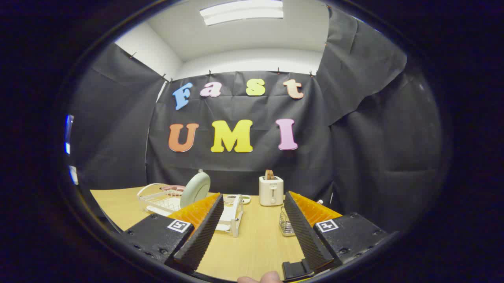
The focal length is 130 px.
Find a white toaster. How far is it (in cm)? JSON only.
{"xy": [270, 186], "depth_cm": 60.4}
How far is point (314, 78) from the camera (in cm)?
113.4
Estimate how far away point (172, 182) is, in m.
0.896
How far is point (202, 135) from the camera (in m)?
1.025
